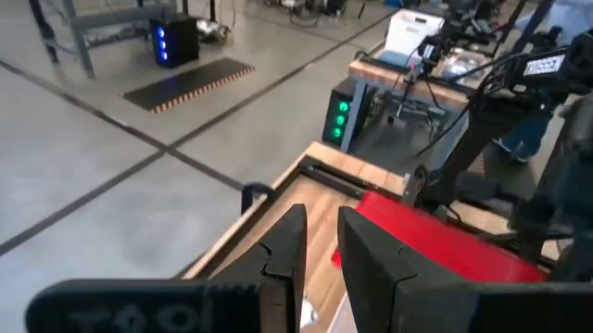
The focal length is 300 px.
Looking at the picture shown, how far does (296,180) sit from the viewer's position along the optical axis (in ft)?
2.92

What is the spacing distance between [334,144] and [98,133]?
187.9cm

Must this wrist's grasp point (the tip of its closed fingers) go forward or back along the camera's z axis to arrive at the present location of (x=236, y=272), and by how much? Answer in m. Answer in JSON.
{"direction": "back", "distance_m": 0.048}

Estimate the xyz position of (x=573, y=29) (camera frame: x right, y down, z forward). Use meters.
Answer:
(1.700, -0.867, 1.844)

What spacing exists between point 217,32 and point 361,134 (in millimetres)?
2950

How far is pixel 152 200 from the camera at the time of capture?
1883 millimetres

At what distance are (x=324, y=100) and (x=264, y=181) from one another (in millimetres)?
1453

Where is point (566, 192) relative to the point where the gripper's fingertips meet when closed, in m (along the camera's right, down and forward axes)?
(0.234, 0.003, 0.161)

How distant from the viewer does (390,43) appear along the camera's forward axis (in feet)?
6.24

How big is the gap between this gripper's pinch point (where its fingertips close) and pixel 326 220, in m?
0.69

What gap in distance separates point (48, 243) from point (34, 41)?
10.528 ft

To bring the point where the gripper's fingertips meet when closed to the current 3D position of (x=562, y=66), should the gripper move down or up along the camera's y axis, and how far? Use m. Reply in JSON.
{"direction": "up", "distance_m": 0.132}

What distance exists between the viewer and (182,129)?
2.55 metres

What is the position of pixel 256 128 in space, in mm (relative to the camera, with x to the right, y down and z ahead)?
(-378, -364, 2674)

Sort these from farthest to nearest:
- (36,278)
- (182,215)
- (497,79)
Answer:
(182,215) > (36,278) > (497,79)

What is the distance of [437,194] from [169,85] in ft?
10.07

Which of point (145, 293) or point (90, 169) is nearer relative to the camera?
point (145, 293)

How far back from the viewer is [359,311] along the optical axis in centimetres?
8.2

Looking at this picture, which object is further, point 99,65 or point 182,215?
point 99,65

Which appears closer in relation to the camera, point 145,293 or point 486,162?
point 145,293

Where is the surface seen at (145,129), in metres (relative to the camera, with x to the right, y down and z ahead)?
(-1.276, -0.332, 2.479)

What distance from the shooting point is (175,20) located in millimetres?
3289

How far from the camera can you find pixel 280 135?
263.1 centimetres

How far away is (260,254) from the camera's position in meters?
0.07

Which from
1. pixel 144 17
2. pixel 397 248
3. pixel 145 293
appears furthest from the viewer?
pixel 144 17

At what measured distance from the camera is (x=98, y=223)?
5.563 feet

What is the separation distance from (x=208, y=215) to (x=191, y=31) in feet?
8.60
